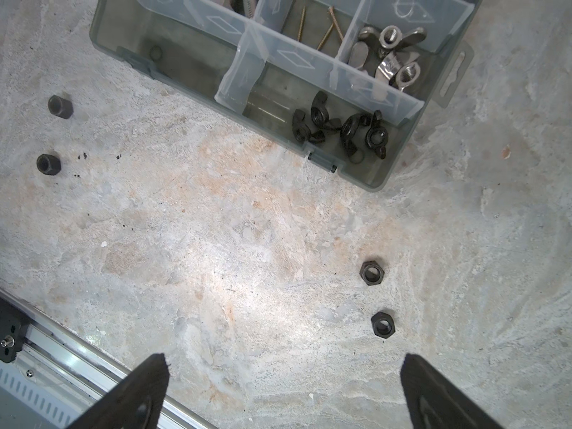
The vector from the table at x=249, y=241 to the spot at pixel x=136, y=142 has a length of 7in.
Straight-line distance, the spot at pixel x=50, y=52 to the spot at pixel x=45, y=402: 17in.
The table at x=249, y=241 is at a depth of 11in.
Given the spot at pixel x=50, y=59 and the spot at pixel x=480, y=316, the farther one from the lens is the spot at pixel x=50, y=59.
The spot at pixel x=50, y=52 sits 12in from the camera.
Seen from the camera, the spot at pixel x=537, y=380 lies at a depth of 9in.
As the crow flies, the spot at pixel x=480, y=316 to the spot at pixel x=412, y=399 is 9in.
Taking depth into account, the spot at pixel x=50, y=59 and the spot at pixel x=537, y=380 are 24in apart.
